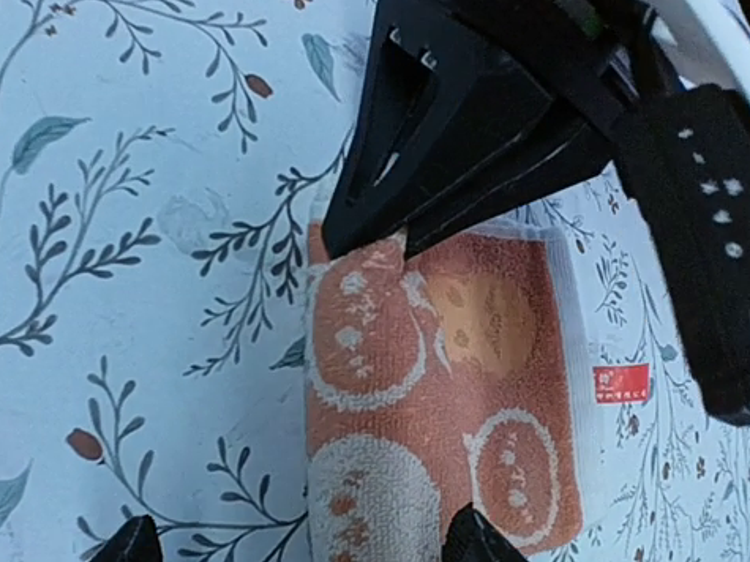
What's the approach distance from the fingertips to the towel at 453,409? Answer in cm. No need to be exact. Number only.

5

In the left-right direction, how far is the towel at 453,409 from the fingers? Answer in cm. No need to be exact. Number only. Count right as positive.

4

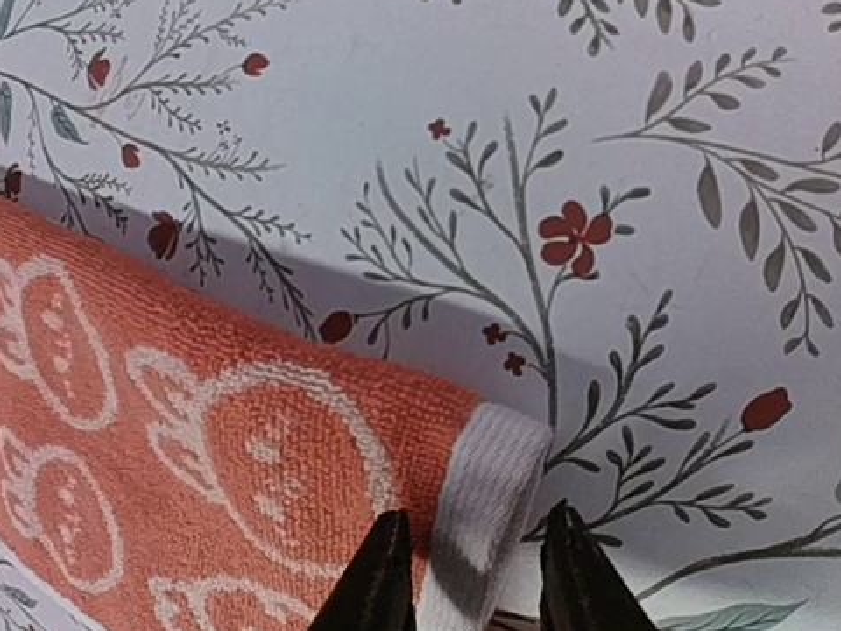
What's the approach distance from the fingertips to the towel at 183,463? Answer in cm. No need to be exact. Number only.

2

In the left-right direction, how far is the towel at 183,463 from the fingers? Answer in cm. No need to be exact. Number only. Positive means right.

-6

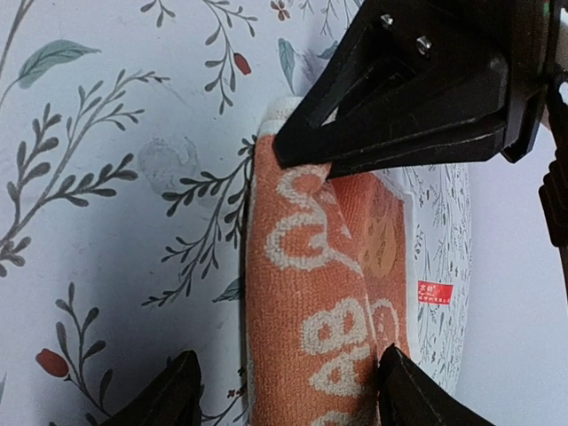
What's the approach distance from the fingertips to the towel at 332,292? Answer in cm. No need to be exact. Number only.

1

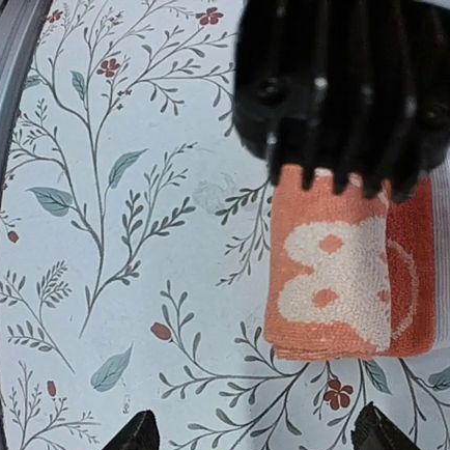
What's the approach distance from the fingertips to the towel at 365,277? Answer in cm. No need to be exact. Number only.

4

